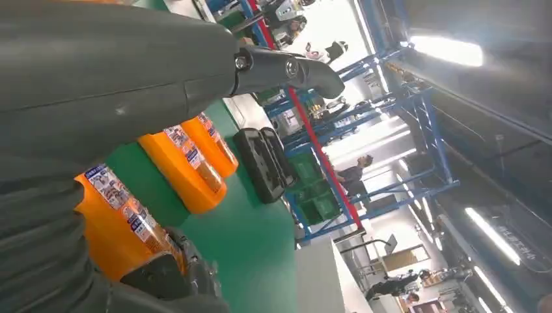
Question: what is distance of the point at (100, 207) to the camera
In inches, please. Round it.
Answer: Maybe 11 inches.

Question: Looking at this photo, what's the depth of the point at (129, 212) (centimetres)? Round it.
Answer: Maybe 31 centimetres.

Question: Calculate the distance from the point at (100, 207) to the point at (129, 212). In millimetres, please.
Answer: roughly 31 millimetres

